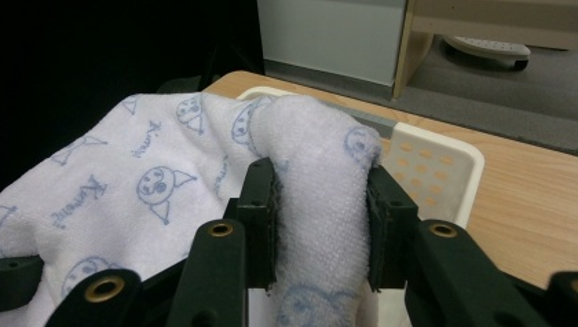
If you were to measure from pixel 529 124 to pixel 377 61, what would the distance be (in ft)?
2.134

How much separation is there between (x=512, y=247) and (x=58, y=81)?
1.145 m

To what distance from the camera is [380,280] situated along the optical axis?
8.1 centimetres

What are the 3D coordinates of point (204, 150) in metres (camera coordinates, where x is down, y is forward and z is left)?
(-0.007, 0.162, 0.046)

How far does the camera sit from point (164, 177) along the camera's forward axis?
151 mm

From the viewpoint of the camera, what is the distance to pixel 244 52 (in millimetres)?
1360

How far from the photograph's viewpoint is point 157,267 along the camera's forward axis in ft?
0.396

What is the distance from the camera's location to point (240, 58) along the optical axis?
1346mm

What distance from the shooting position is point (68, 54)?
89.2 cm

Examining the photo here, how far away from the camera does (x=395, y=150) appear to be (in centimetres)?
24.2

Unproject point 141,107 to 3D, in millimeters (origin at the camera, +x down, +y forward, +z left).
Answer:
(-34, 180, 90)

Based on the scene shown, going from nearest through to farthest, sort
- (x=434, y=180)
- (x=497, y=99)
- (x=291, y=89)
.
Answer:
(x=434, y=180) < (x=291, y=89) < (x=497, y=99)

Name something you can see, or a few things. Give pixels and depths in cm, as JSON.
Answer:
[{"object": "towel", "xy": [319, 205], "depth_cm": 8.9}]

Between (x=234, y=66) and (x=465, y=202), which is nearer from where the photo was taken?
(x=465, y=202)

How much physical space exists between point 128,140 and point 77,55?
98.9 centimetres

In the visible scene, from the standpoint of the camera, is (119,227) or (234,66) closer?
(119,227)

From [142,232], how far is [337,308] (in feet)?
0.296

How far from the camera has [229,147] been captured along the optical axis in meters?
0.145
